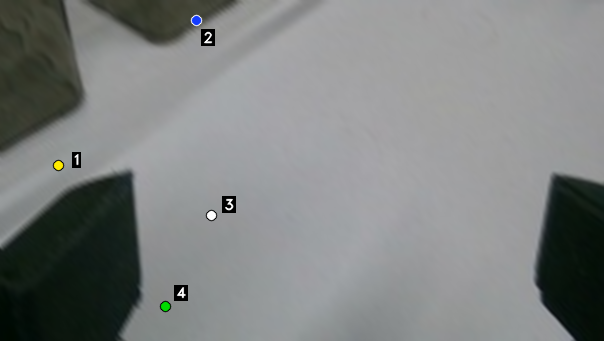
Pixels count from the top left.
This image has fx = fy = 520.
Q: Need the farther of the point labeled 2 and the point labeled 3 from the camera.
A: point labeled 2
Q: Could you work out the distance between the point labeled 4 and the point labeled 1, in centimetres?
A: 7
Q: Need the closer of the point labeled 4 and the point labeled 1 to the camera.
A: point labeled 4
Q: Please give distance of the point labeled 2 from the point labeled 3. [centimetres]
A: 11
